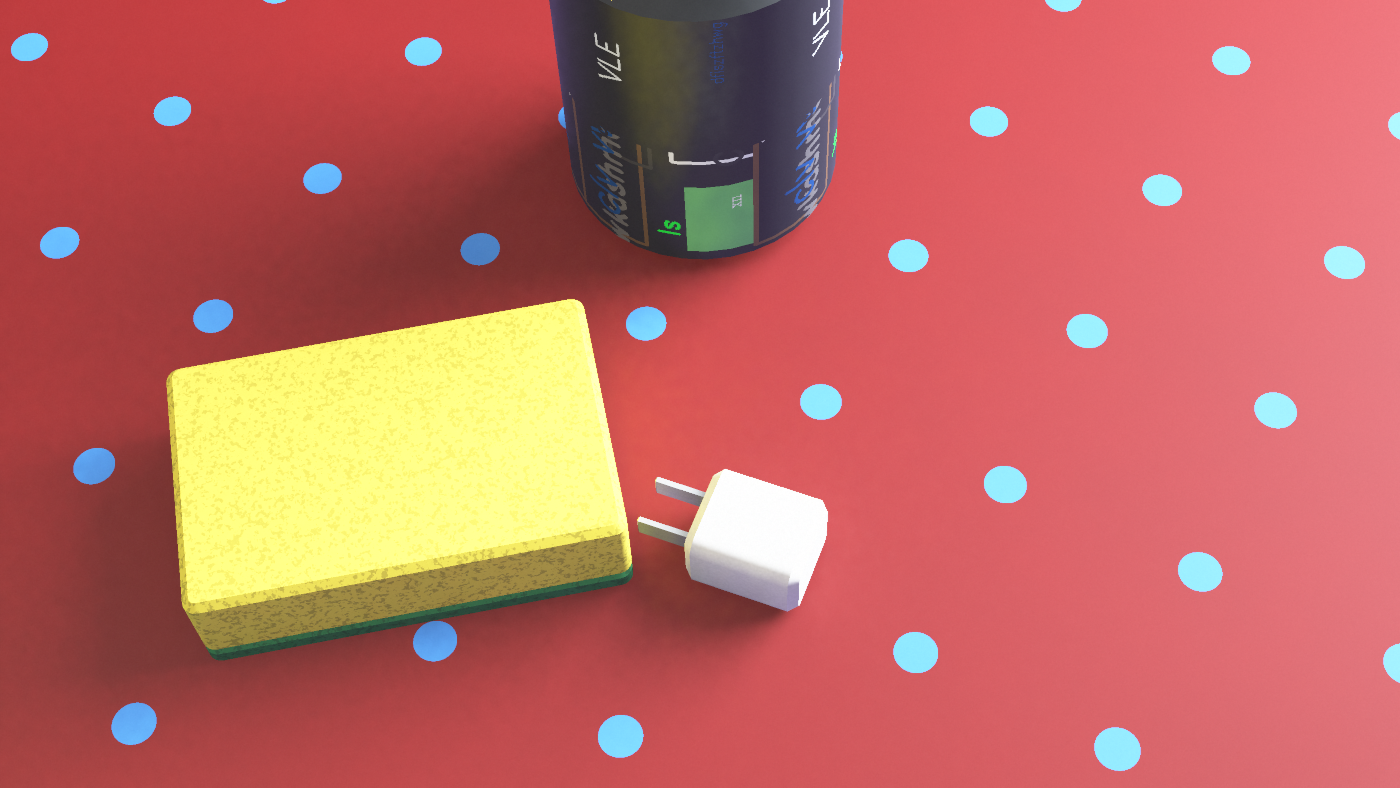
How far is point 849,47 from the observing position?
633mm

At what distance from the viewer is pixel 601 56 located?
52.2cm

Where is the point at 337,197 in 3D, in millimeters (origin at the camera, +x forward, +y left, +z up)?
(608, 109, 59)

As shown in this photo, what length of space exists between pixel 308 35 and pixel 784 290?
17.9 centimetres

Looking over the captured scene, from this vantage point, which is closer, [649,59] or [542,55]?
[649,59]

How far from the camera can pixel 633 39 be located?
0.509 m

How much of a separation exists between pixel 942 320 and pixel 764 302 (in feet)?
0.168

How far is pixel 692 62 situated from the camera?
0.512 m

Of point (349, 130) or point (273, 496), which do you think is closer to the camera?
point (273, 496)

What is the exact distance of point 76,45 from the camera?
0.642 m

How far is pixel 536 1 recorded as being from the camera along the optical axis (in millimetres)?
647

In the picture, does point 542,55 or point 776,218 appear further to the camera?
point 542,55

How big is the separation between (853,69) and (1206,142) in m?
0.109

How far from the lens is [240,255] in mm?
598

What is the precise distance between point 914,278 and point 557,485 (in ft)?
0.436

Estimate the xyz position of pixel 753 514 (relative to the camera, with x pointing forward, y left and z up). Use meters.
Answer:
(0.525, -0.014, -0.031)

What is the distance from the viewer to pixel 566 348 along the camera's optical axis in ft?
1.773
